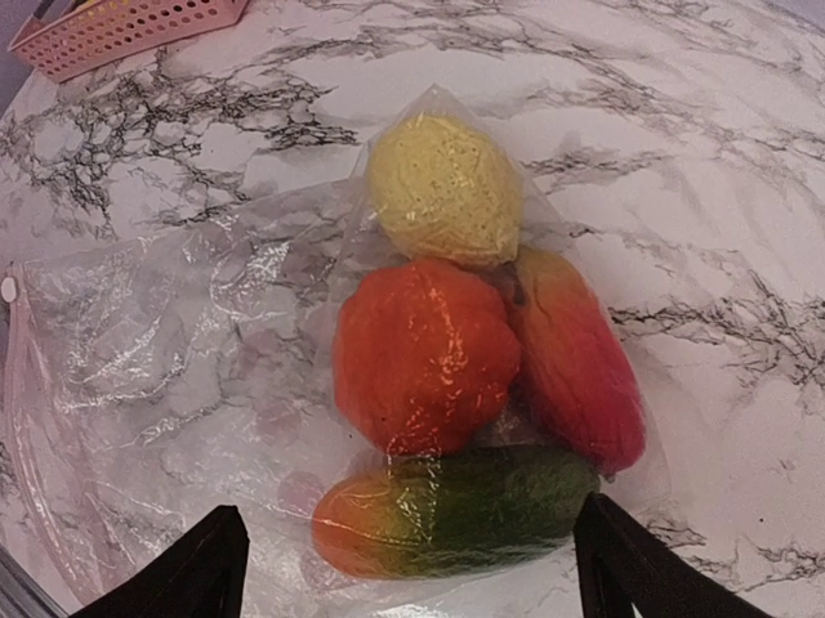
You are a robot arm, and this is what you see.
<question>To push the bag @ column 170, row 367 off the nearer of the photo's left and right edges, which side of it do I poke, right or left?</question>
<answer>right</answer>
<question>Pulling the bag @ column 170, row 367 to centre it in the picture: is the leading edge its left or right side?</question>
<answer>right</answer>
